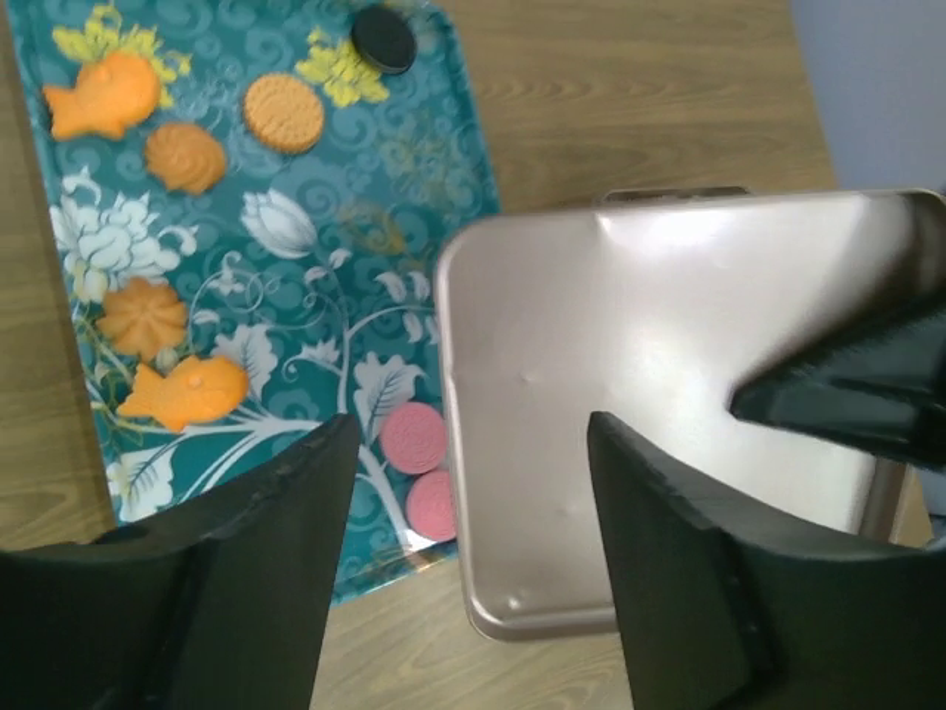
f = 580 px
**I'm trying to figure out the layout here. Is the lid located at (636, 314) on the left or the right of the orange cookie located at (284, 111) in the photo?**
Right.

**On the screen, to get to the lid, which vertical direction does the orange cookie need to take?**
Down.

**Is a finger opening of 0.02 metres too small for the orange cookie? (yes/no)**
Yes.

